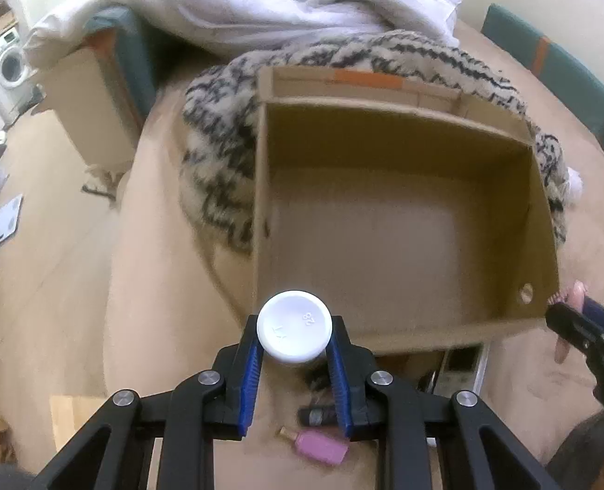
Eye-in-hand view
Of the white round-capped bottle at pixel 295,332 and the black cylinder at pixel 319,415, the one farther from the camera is the black cylinder.
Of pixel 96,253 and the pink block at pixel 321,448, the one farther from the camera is pixel 96,253.
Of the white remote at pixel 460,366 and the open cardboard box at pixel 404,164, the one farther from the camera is the open cardboard box.
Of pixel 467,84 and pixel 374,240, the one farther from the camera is pixel 467,84.
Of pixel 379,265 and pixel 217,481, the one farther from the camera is pixel 379,265.
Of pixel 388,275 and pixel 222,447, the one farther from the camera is pixel 388,275.
